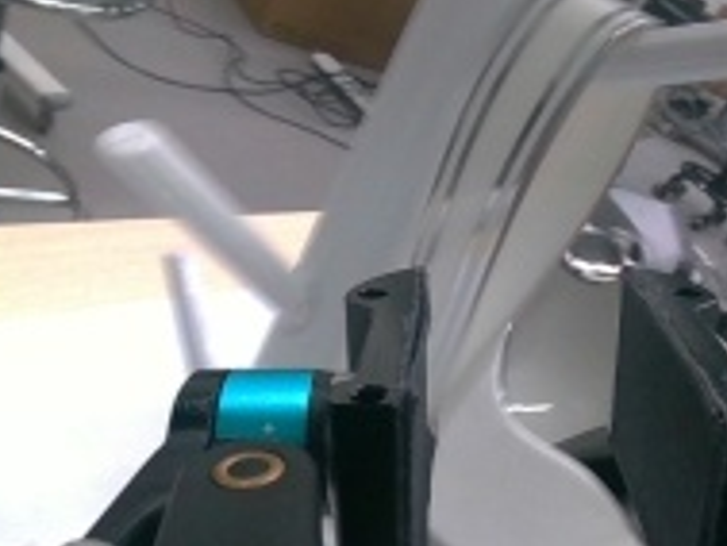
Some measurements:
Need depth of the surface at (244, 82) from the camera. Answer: 7.3 ft
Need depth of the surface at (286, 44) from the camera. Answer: 8.5 ft
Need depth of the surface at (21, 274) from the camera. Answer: 1.1 ft
